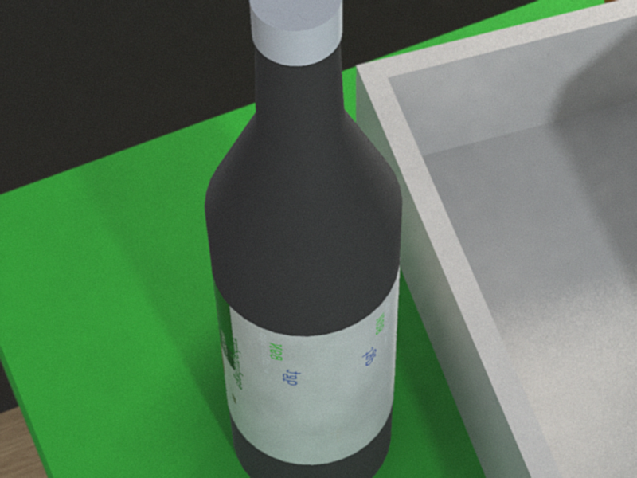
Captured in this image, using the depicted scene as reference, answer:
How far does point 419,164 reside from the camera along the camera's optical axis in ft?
2.53

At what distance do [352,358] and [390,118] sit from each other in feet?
0.56

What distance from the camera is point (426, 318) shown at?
800 mm

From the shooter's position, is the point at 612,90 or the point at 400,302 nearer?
the point at 400,302

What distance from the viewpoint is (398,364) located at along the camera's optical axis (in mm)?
797

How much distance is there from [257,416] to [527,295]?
180 millimetres

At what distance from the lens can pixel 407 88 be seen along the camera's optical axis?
815 mm

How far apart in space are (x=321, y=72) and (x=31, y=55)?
0.78 m

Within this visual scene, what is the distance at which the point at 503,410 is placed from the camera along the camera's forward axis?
697 millimetres

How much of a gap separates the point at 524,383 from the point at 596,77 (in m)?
0.18

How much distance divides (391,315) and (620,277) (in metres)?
0.20

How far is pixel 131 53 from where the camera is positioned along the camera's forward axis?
1.33 meters

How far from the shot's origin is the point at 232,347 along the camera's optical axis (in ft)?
2.20

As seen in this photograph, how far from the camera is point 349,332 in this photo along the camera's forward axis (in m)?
0.64

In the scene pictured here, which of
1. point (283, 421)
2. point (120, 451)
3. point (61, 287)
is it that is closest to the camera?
point (283, 421)

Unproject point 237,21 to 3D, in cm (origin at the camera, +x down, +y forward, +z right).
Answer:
(-18.1, 135.2, -6.7)

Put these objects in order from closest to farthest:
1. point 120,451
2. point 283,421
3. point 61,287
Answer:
point 283,421 < point 120,451 < point 61,287

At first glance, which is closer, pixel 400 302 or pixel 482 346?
pixel 482 346

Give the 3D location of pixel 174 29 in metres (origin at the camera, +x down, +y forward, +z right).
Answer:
(-0.170, 1.327, -0.117)

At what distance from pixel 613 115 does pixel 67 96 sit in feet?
1.92

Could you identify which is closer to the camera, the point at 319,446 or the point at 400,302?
the point at 319,446

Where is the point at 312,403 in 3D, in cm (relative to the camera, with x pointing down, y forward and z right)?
(6.8, 67.6, -0.2)

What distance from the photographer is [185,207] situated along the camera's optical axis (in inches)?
33.55
